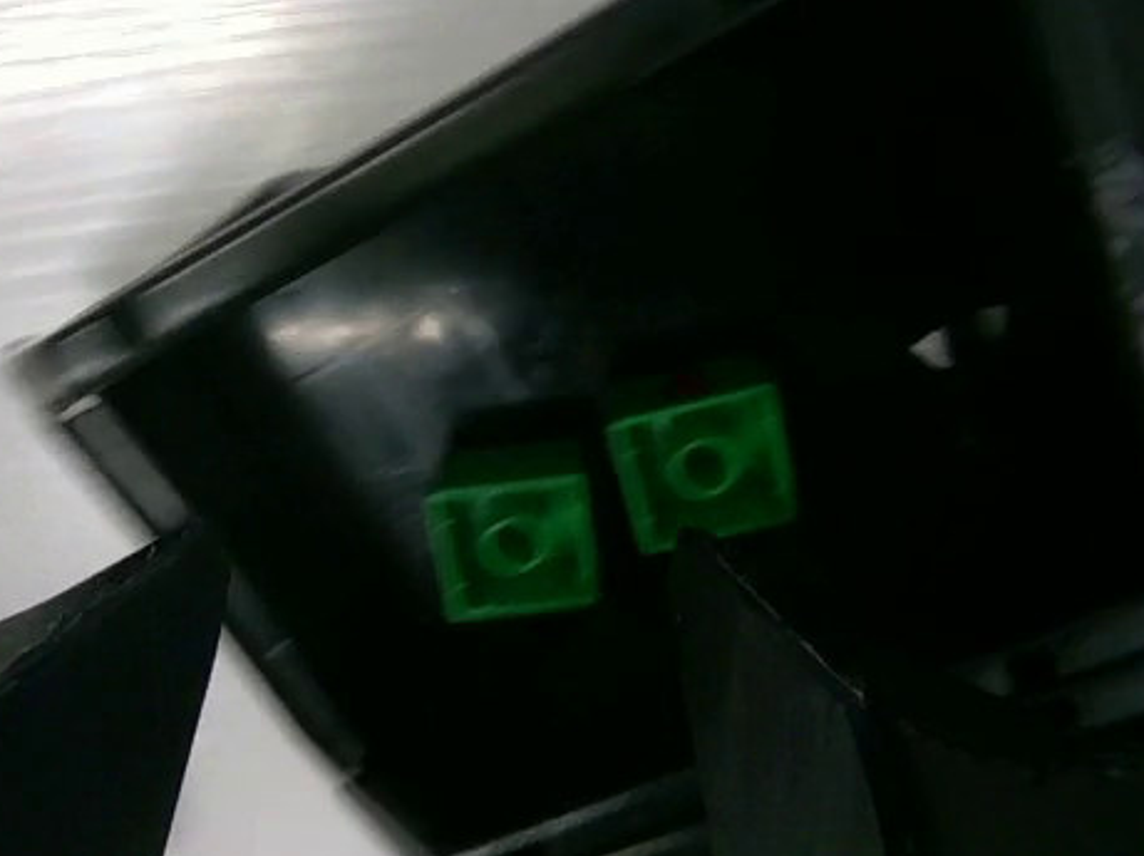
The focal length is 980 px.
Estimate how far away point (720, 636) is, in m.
0.12
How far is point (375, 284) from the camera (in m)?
0.21
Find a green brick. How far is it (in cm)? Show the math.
Pixel: (512, 532)
Edge pixels: (500, 451), (521, 613)
Apparent span = √((521 − 500)² + (613 − 451)²) = 163 px
Physical span ≈ 3.5 cm
Depth = focal length × physical span ÷ apparent span = 980 × 3.5 ÷ 163 = 21.0 cm
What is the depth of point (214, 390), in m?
0.21
